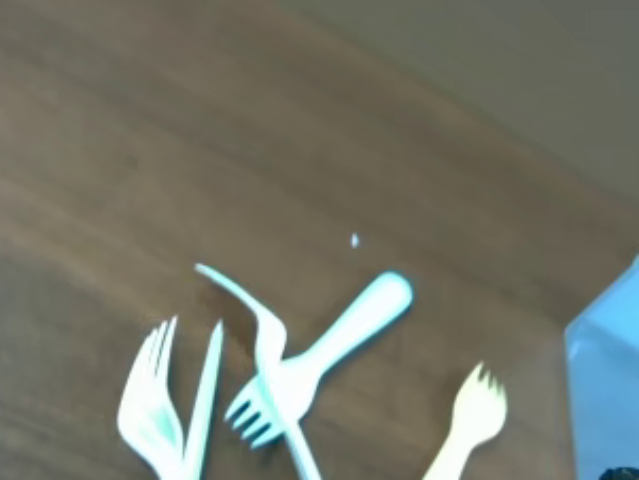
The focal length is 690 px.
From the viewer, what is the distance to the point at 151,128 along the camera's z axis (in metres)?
0.385

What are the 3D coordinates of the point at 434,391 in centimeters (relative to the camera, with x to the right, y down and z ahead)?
(5.7, 7.7, 34.9)

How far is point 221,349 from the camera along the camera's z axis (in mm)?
301

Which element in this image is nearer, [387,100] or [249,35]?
[249,35]

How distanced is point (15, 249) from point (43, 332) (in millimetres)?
43

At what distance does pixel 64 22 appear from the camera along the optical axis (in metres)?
0.416

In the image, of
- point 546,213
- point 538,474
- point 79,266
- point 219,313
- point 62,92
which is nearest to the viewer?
point 79,266

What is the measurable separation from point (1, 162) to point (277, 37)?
0.284 m

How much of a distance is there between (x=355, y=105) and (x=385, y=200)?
107mm

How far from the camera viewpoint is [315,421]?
29.9 cm

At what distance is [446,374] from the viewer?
1.190ft

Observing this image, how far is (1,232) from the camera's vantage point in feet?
0.936

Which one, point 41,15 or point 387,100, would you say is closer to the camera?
point 41,15

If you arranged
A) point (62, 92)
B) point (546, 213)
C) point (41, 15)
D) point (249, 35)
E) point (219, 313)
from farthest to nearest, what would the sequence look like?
point (546, 213) > point (249, 35) > point (41, 15) > point (62, 92) > point (219, 313)

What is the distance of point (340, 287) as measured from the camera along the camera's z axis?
14.59 inches

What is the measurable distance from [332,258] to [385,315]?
0.046 metres

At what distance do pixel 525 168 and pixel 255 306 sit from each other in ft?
1.172

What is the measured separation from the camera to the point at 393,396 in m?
0.333

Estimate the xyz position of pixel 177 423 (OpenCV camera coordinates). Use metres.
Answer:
(-0.055, 0.071, 0.262)

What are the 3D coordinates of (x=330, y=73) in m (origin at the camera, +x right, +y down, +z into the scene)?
(0.007, -0.130, 0.543)

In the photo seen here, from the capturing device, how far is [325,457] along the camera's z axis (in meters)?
0.289

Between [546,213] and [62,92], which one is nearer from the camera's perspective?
[62,92]

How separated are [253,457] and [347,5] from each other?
16.46 inches
